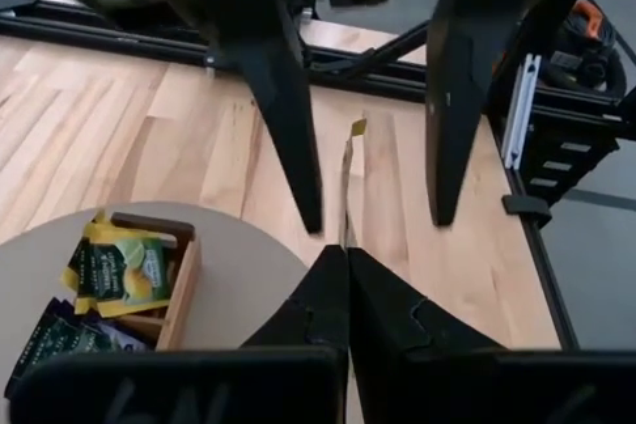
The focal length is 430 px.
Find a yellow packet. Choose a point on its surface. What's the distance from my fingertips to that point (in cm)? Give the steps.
Where the fingertips would meet: pixel (346, 270), depth ≈ 11.0 cm
Yellow packet: pixel (130, 259), depth ≈ 33.2 cm
Ahead = object depth − fingertip depth = 33.2 − 11.0 = 22.2 cm
Right of the fingertips ≈ -14.9 cm
Down from the fingertips ≈ 3.1 cm
Straight-line distance = √(ahead² + right² + down²) = √(22.2² + (-14.9)² + 3.1²) = 26.9 cm
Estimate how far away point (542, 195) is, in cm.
76.2
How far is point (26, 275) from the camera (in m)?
0.377
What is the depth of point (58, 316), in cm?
29.0
